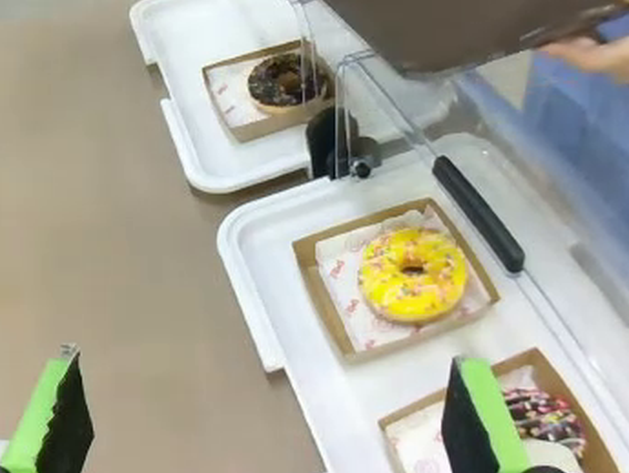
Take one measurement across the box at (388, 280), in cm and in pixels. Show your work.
Real span ~ 14.7 cm
Edge pixels: (315, 307), (470, 250)
Span in the image = sqrt((470 - 315)**2 + (307 - 250)**2) = 165 px
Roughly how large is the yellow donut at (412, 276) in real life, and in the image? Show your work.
Real span ~ 9.3 cm
Edge pixels: (360, 276), (467, 276)
Span in the image = 467 - 360 = 107 px
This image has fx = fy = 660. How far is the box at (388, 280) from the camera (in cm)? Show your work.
Distance = focal length * real span / span in the image = 660 * 14.7 / 165 = 58.8 cm
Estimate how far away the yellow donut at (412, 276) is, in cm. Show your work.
Distance = focal length * real span / span in the image = 660 * 9.3 / 107 = 57.4 cm
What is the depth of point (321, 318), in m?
0.56
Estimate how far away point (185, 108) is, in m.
0.80
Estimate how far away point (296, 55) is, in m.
0.80
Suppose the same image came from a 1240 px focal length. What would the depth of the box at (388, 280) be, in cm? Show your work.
Distance = focal length * real span / span in the image = 1240 * 14.7 / 165 = 110.5 cm
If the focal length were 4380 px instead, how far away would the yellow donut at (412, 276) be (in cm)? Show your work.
Distance = focal length * real span / span in the image = 4380 * 9.3 / 107 = 380.7 cm
